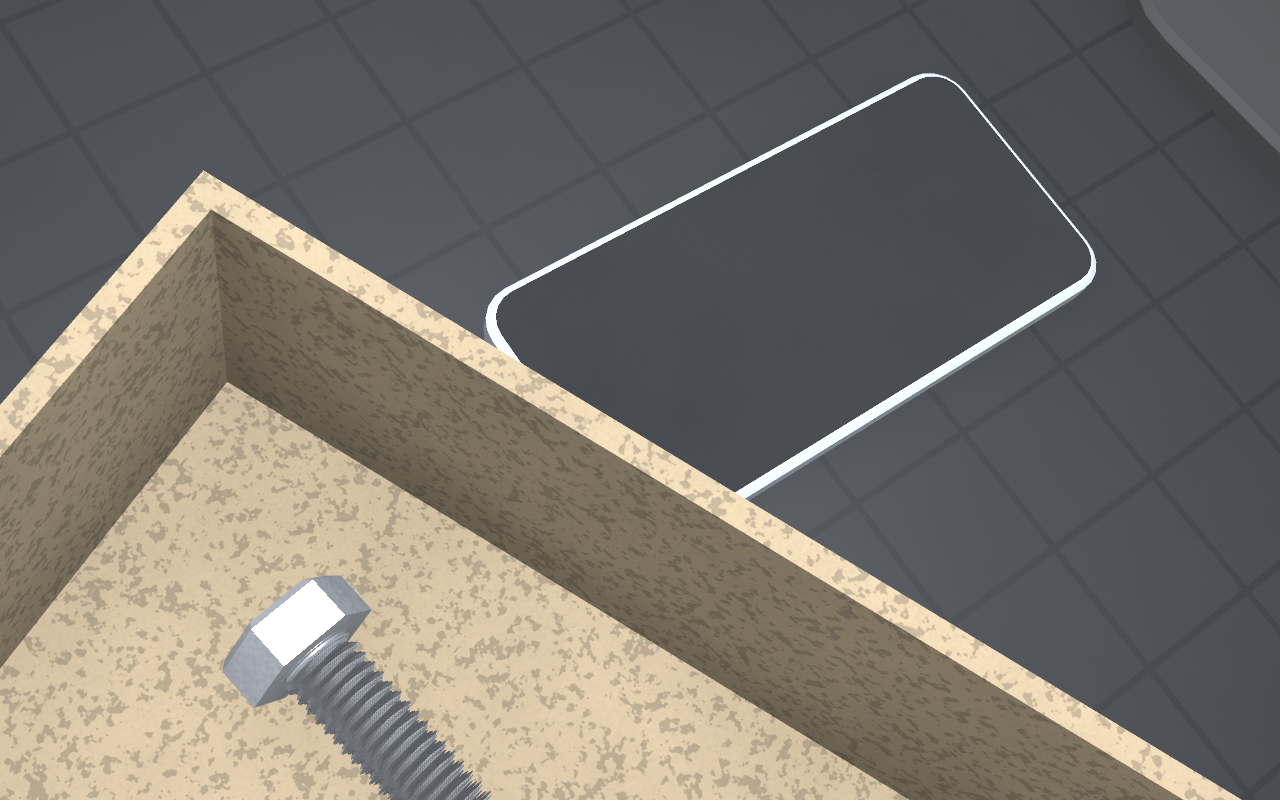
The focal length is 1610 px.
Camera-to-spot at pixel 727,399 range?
Around 35.5 cm.
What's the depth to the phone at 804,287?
Around 37.0 cm.
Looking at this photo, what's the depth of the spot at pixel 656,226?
Around 36.9 cm.
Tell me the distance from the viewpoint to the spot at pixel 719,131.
Around 39.3 cm.
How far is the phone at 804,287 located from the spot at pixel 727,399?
Around 3.5 cm.
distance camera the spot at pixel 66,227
Around 35.0 cm.
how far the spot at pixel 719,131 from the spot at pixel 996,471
Around 10.6 cm.
